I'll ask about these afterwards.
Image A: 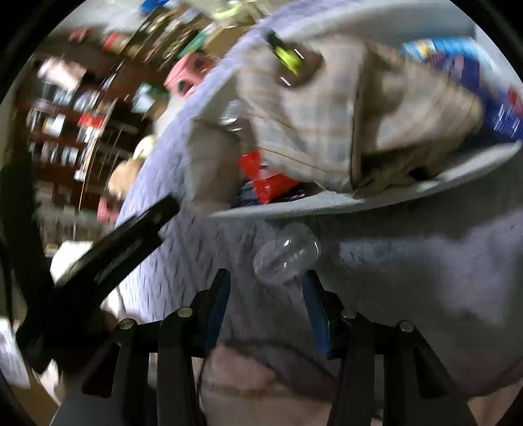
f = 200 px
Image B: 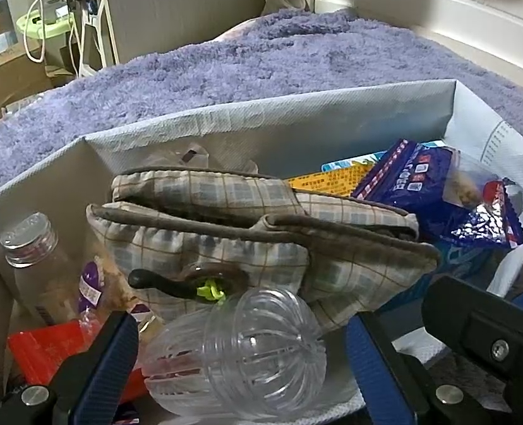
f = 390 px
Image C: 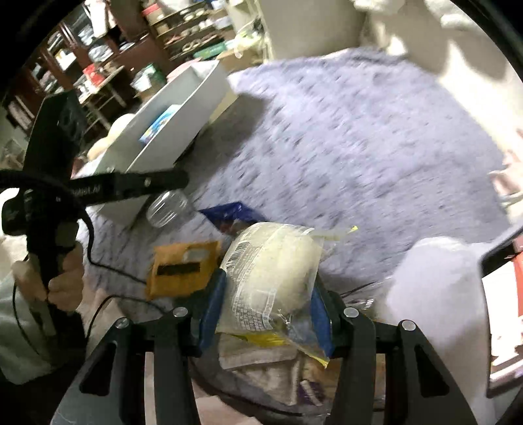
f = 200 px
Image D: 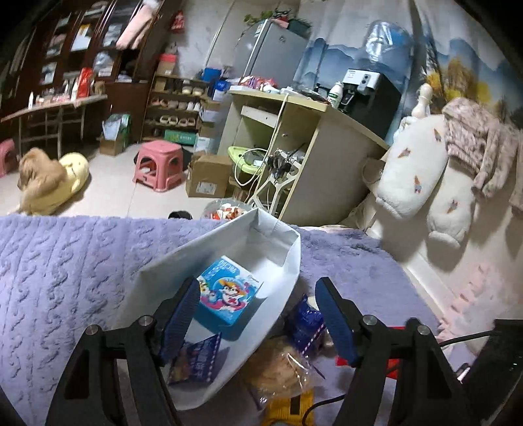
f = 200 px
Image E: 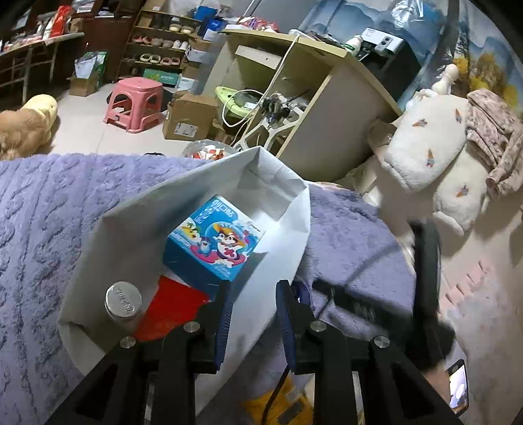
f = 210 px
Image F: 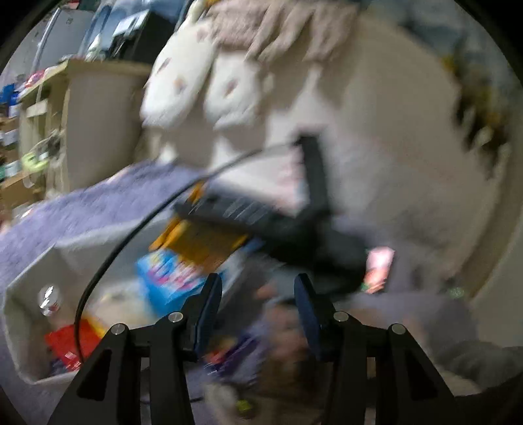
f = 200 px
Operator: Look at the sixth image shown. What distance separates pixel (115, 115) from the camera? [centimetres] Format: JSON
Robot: {"estimate_cm": 46.0}
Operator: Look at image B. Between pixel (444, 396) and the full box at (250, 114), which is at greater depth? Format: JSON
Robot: {"estimate": "full box at (250, 114)"}
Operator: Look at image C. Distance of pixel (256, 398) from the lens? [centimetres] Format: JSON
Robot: {"estimate_cm": 15.7}
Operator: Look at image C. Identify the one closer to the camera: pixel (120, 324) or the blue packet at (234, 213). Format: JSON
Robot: {"estimate": "pixel (120, 324)"}
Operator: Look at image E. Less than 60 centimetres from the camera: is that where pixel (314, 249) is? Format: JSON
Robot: {"estimate": true}
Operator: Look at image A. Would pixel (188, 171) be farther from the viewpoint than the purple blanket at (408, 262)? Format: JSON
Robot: {"estimate": true}
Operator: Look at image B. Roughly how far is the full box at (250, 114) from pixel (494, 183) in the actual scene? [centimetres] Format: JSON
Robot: {"estimate_cm": 14.2}
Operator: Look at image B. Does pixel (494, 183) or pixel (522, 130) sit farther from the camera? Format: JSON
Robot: {"estimate": "pixel (522, 130)"}
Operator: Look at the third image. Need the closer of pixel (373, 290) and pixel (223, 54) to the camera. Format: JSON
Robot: {"estimate": "pixel (373, 290)"}
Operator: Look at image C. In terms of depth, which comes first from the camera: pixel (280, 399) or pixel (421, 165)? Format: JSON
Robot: {"estimate": "pixel (280, 399)"}
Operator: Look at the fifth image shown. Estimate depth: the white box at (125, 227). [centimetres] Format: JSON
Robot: {"estimate_cm": 17.1}
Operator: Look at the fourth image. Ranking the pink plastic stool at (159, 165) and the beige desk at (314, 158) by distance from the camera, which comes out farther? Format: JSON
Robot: {"estimate": "pink plastic stool"}
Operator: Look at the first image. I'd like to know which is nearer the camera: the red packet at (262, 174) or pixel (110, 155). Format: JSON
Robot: {"estimate": "red packet at (262, 174)"}
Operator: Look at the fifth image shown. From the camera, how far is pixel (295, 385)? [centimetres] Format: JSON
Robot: {"estimate_cm": 18.7}
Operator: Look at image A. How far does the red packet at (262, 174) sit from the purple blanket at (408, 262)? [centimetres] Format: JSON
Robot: {"estimate_cm": 15.4}
